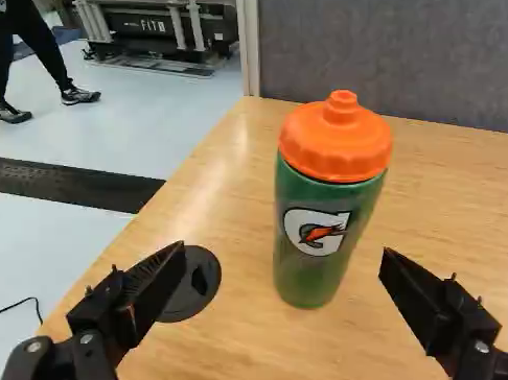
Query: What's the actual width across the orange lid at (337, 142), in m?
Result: 0.065 meters
